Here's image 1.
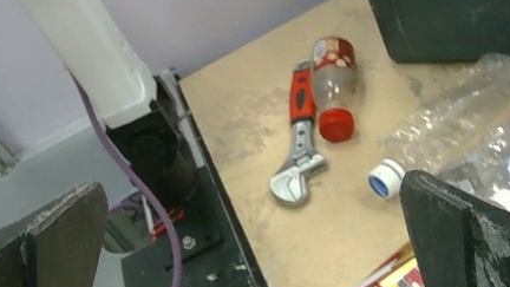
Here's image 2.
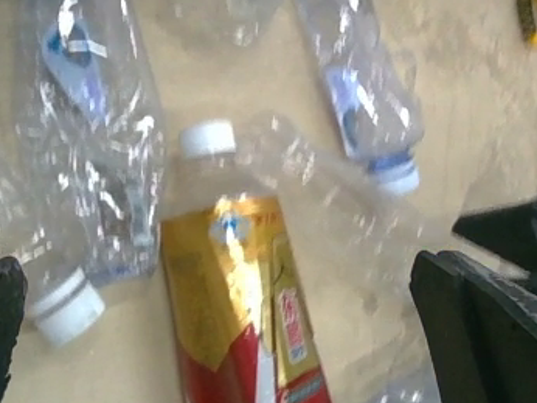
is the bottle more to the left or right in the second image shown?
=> right
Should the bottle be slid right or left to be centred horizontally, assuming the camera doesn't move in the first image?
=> left
